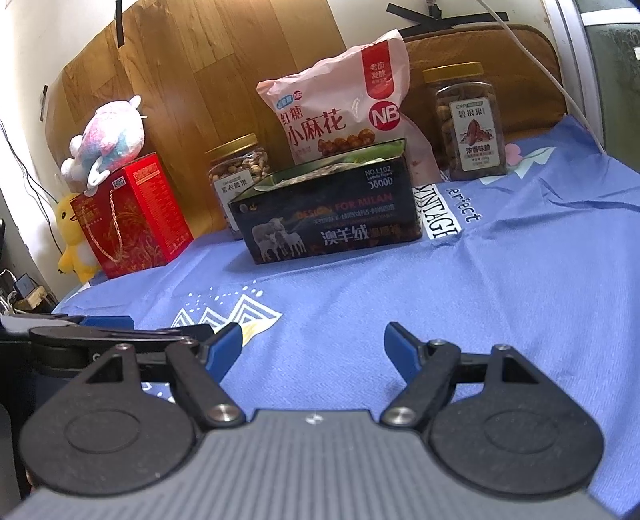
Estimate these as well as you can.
Guess how far the pink snack bag at pixel (340,108) is from the lens. Answer in mm. Number only.
379
Where along the depth axis is the gold-lidded nut jar at pixel (236,168), counting from the camera in mm? Number only.
433
Work out how far the dark open tin at pixel (332,224) is from the camera's viewpoint. Answer in mm. Number only.
302
